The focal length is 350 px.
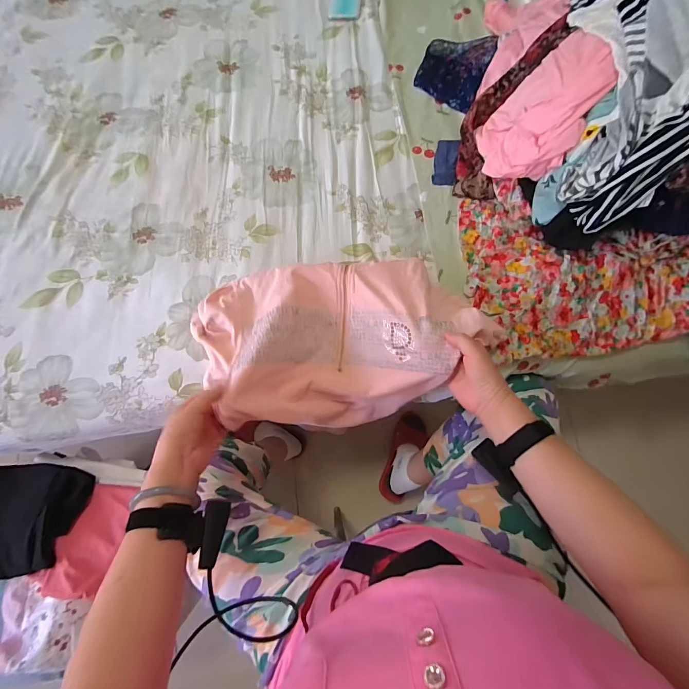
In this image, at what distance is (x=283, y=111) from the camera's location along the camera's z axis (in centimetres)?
73.3

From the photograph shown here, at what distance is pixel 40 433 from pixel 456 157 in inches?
34.72

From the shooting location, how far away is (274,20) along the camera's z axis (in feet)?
2.672

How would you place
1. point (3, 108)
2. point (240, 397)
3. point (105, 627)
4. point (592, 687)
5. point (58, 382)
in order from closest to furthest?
1. point (592, 687)
2. point (105, 627)
3. point (240, 397)
4. point (58, 382)
5. point (3, 108)

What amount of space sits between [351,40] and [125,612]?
1.040 m

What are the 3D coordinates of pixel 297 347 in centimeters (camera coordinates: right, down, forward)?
(-7.4, 0.4, 55.2)

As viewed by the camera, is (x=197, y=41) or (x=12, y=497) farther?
(x=197, y=41)

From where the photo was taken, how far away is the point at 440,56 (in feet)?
2.463

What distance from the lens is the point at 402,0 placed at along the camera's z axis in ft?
2.650

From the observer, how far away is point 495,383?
1.471ft

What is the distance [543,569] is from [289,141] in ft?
2.747

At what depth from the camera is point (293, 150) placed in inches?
27.70

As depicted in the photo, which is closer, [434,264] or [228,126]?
[434,264]

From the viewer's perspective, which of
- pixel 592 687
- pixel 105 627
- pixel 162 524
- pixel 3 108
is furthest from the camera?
pixel 3 108

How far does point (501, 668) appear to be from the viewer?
19.9 cm

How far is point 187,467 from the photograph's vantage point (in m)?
0.416

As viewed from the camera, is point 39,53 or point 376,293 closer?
point 376,293

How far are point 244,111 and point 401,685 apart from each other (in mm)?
898

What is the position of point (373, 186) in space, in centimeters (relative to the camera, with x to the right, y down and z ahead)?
(5.5, -30.0, 67.0)

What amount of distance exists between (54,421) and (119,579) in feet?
1.209

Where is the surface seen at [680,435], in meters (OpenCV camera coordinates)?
(1.262, 0.343, 1.324)

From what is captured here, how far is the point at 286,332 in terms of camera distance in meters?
0.541

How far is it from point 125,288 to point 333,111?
1.761 ft
